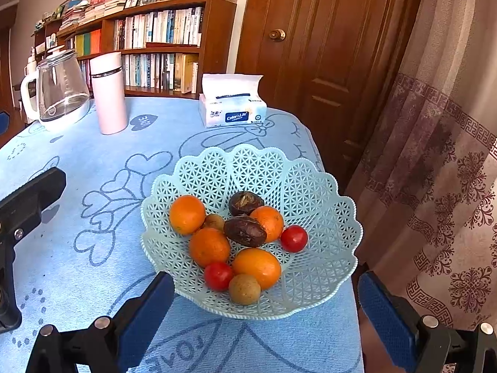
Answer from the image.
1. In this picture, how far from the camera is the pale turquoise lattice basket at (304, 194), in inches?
11.1 in.
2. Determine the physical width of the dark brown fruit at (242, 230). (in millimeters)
25 mm.
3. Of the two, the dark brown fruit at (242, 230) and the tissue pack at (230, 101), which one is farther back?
The tissue pack.
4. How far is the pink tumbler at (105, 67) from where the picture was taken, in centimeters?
27.5 cm.
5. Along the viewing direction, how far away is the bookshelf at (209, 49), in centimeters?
85.5 cm.
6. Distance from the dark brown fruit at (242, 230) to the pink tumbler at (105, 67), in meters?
0.381 m.
